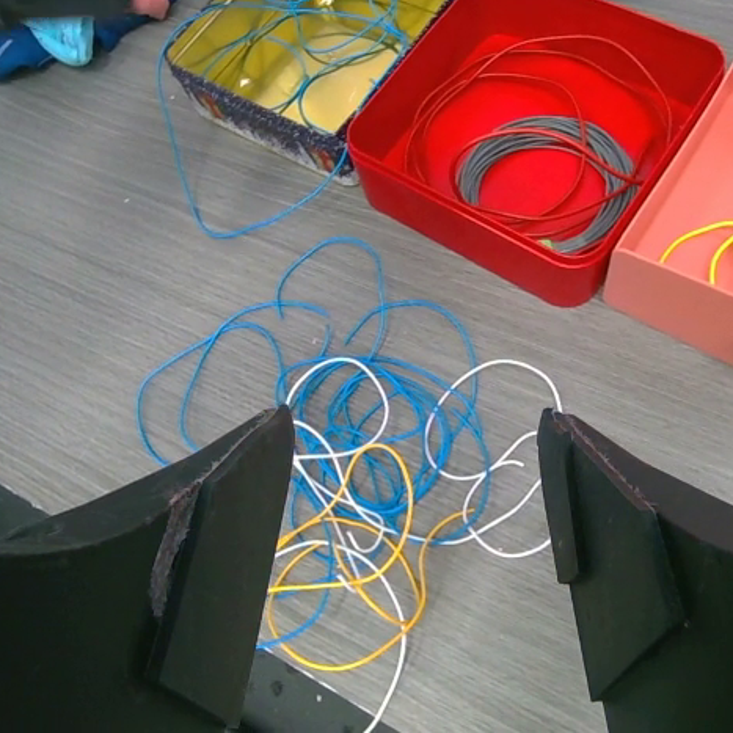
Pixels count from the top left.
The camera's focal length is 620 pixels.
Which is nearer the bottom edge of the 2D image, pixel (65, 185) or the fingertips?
the fingertips
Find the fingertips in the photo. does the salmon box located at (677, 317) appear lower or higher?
higher
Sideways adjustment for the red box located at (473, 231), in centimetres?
2.9 cm right
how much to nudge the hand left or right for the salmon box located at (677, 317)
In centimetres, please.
14.6 cm right
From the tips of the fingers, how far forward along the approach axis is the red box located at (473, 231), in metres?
0.216 m
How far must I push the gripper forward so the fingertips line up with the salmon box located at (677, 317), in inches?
6.4 in
